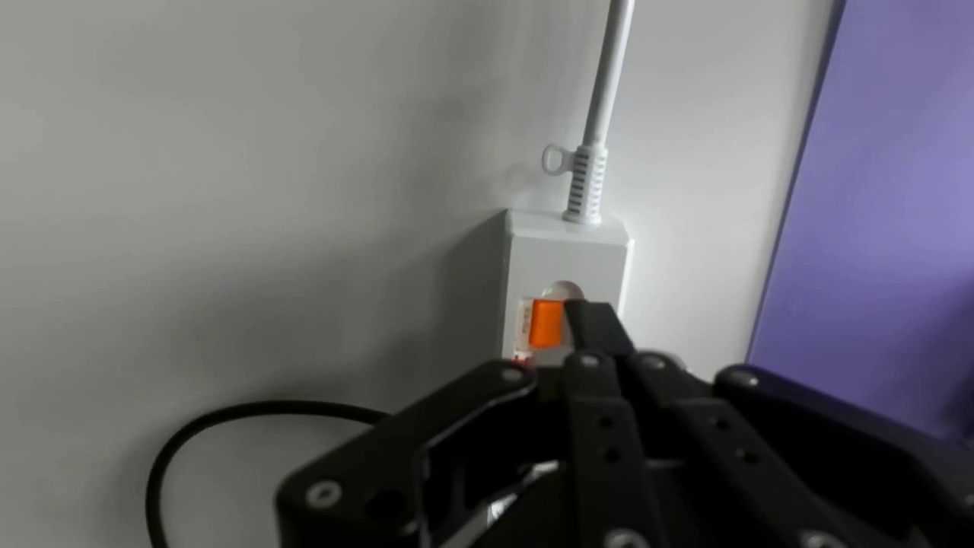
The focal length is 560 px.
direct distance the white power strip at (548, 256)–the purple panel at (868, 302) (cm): 15.4
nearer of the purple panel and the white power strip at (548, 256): white power strip
